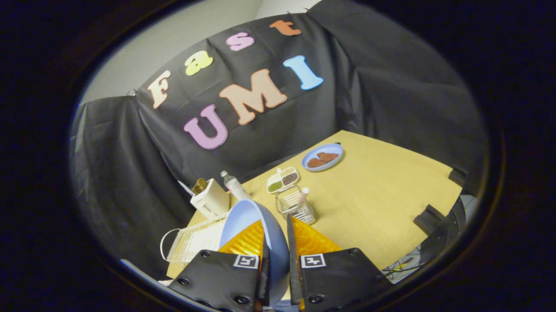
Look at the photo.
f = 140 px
**Question:** I'm trying to tell which is farther from the camera, the point at column 195, row 77 or the point at column 346, row 169.
**Answer:** the point at column 195, row 77

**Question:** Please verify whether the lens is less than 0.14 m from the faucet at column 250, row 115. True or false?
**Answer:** no faucet in view

**Question:** Please identify which of the desk at column 382, row 199 and the point at column 208, row 165 is nearest the camera.
**Answer:** the desk at column 382, row 199

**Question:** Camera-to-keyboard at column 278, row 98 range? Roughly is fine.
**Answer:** no keyboard visible

